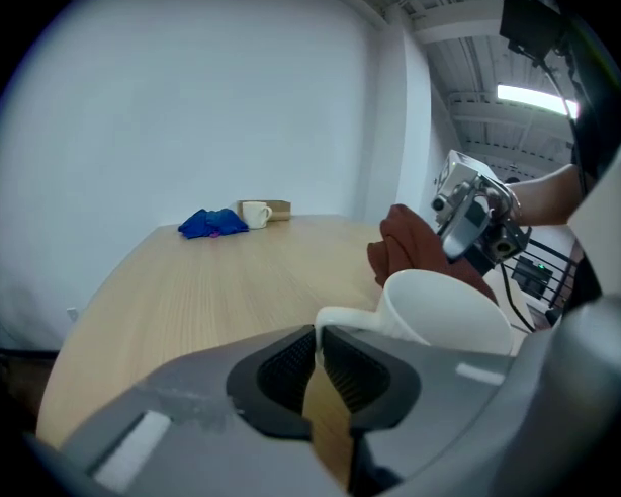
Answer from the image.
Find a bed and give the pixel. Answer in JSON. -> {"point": null}
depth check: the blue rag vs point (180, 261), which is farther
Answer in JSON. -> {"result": "blue rag"}
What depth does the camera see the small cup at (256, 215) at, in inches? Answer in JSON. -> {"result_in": 19.9}
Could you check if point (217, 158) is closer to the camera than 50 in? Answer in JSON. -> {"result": true}
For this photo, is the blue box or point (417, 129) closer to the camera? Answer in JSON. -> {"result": null}
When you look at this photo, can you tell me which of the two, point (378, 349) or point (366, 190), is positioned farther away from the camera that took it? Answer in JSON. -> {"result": "point (366, 190)"}
